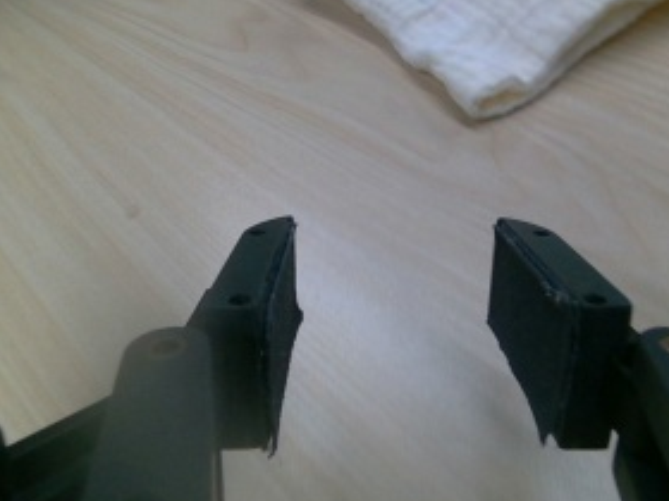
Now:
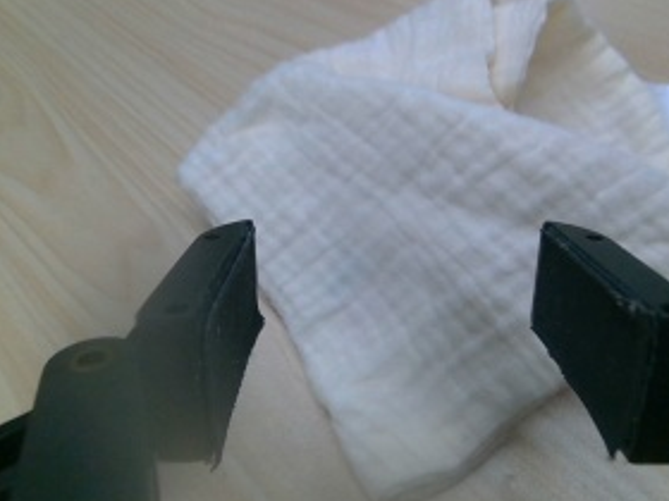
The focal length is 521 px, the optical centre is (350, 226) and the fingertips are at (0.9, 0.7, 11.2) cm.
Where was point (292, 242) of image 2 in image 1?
out of view
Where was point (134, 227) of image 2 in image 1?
[245, 11]
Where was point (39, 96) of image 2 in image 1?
out of view
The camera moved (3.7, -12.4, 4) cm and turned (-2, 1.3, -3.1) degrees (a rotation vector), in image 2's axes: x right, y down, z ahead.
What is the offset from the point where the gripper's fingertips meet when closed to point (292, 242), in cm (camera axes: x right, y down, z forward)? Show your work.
In image 1: out of view, so can't triangulate
Depth by eye: about 18.9 cm
Right of the camera = (x - centre x) * depth / focal length = (292 - 350) * 18.9 / 521 = -2.1 cm
Down from the camera = (y - centre y) * depth / focal length = (242 - 226) * 18.9 / 521 = 0.6 cm
Offset = (right, down, depth) - fingertips = (-2.1, 0.6, 18.9) - (0.9, 0.7, 11.2) = (-3.0, -0.1, 7.7) cm
Between the fingers? no
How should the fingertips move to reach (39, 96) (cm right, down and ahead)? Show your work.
In image 1: out of view, so can't triangulate
Depth by eye: about 27.0 cm
Right of the camera: about -16.3 cm
Down from the camera: about -6.8 cm
Offset = (right, down, depth) - fingertips = (-16.3, -6.8, 27.0) - (0.9, 0.7, 11.2) = (-17.2, -7.5, 15.8) cm
Between the fingers? no
